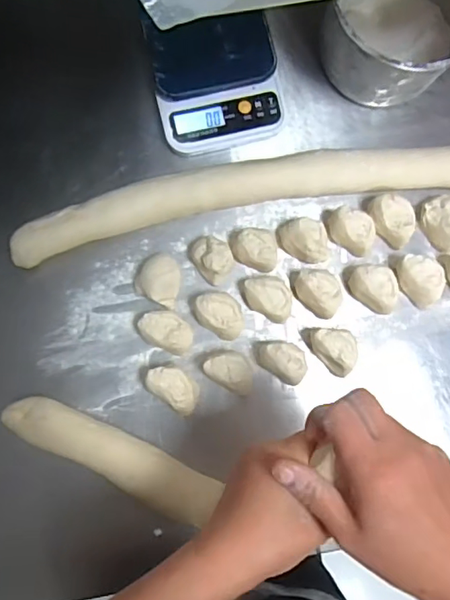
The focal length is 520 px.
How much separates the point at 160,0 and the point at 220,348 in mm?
356

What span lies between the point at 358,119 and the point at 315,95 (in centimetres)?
5.5

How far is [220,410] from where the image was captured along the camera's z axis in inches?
21.68

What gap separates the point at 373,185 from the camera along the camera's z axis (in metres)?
0.550

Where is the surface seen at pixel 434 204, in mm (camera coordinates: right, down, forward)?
(223, -102, 563)

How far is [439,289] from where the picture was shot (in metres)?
0.545

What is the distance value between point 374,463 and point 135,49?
470 millimetres

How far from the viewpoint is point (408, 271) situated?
545 mm

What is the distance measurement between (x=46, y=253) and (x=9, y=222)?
60mm

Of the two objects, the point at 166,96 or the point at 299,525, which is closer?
the point at 299,525

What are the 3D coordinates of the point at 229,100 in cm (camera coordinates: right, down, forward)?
(0.5, -21.4, 56.1)

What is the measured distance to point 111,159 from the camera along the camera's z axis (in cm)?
56.7

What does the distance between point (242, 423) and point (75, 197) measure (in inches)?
11.79

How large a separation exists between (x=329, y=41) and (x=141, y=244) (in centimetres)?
29.2

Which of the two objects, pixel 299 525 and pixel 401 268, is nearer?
pixel 299 525

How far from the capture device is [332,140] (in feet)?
1.930

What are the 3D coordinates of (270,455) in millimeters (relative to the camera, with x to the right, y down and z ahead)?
(32, 111, 376)

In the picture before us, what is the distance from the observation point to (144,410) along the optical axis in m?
0.542

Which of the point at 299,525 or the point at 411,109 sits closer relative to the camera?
the point at 299,525

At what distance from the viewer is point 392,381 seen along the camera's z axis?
0.574m

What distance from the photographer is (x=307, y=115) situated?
0.589 m
